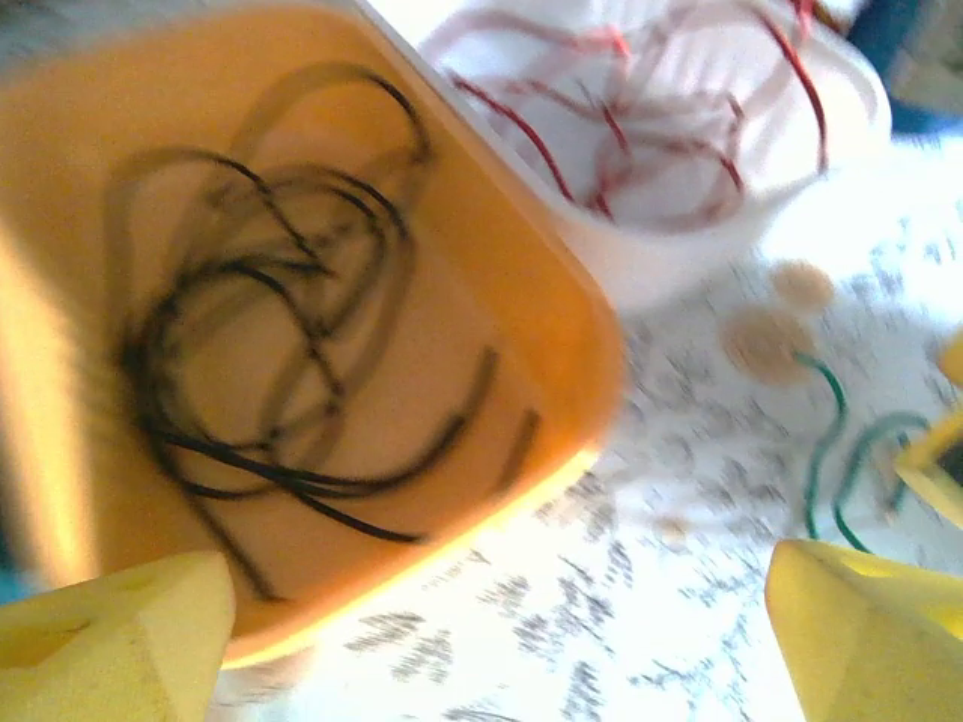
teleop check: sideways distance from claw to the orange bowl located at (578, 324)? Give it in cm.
right: 3 centimeters
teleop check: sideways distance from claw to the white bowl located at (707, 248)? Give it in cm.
right: 8 centimeters
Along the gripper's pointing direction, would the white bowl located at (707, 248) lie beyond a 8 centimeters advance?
yes
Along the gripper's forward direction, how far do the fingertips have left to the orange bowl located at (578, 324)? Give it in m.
0.10 meters
